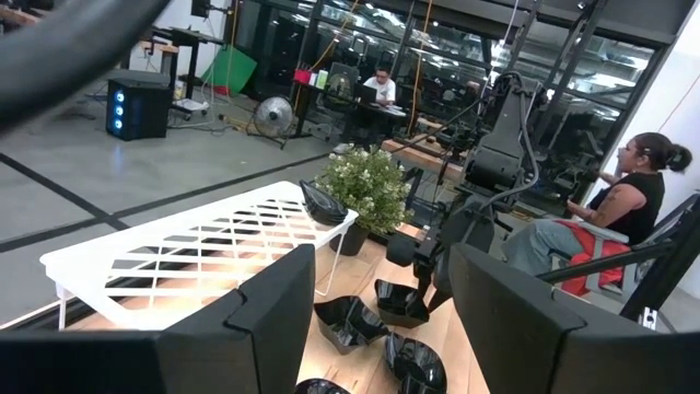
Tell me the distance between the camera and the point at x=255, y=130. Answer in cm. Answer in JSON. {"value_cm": 450}
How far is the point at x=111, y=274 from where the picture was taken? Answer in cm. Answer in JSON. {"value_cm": 28}
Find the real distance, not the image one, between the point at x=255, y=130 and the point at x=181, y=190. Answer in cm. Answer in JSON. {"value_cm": 211}
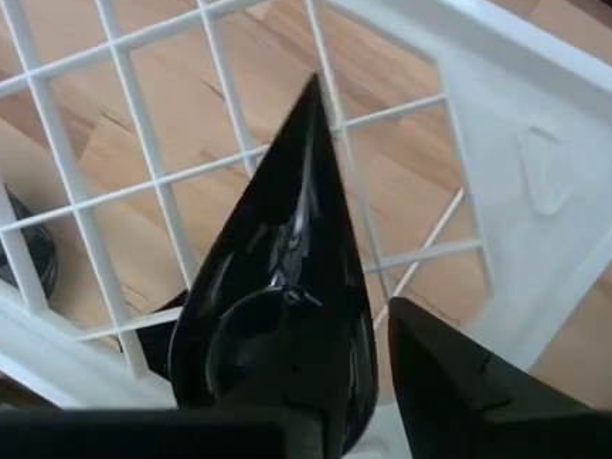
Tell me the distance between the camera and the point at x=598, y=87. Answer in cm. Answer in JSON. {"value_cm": 9}
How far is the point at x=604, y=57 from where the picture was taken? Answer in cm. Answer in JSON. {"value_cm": 22}
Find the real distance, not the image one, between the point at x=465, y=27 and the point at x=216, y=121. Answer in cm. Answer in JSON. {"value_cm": 19}
